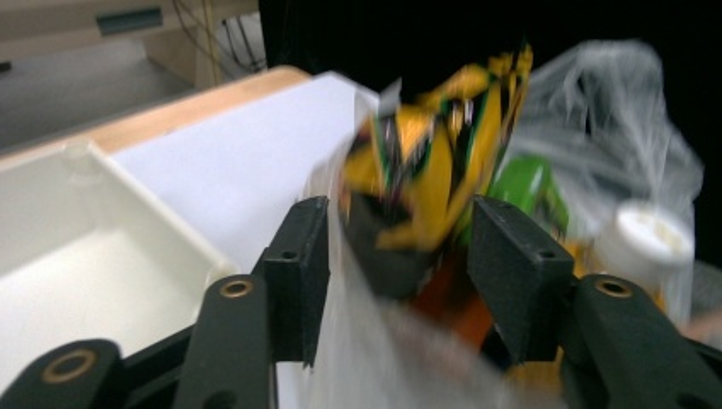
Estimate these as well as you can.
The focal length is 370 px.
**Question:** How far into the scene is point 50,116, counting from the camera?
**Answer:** 141.2 cm

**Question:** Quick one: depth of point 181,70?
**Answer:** 169.8 cm

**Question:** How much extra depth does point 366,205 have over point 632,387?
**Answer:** 12.8 cm

